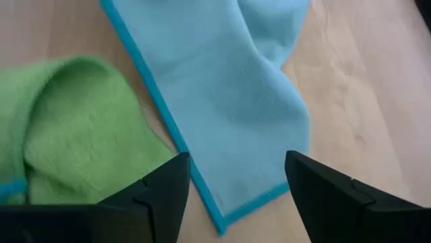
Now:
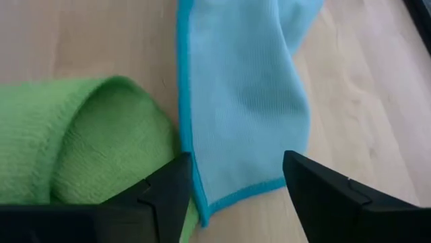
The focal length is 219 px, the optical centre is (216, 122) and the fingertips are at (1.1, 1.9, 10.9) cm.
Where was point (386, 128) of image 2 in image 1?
[376, 114]
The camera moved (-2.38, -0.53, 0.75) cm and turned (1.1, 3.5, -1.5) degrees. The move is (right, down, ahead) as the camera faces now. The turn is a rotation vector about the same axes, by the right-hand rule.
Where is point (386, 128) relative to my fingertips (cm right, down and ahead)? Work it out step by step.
In image 1: (376, 114)
Lens distortion: small
With the camera's turn undone = (376, 114) rotated by (-1.1, -3.5, 1.5) degrees = (356, 122)
Parallax in x = 356 − 386 = -30 px
Pixels from centre = 356 − 216 = 140 px
Depth = (focal length × move right − pixels from centre × move ahead) ÷ parallax = (219 × (-2.38) − 140 × 0.75) ÷ (-30) = (-521.22 − 105) ÷ (-30) = -626.22 ÷ (-30) = 20.9 cm
Right of the camera ≈ 16.5 cm
Down from the camera ≈ 0.6 cm
From the fingertips = (right, down, depth) − fingertips = (16.5, 0.6, 20.9) − (1.1, 1.9, 10.9) = (15.4, -1.3, 10.0) cm
Is that point where the fingertips would close? no
